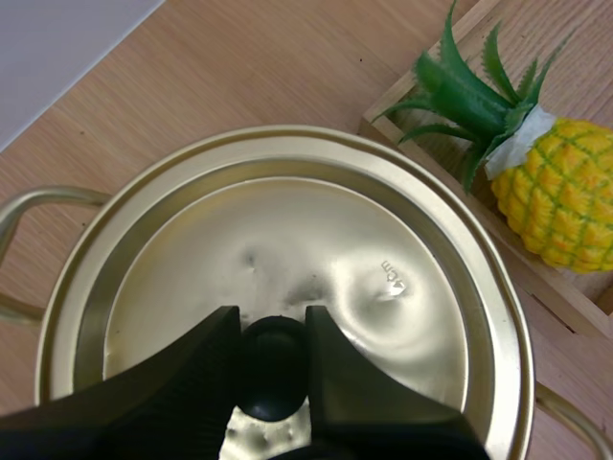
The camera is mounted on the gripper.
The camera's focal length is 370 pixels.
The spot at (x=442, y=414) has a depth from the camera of 6.1 centimeters.
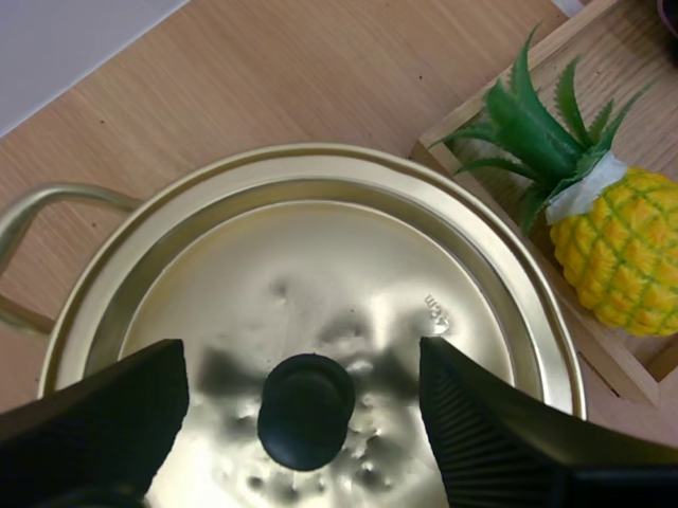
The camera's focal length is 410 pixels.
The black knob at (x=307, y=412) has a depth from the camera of 10.3 centimeters.
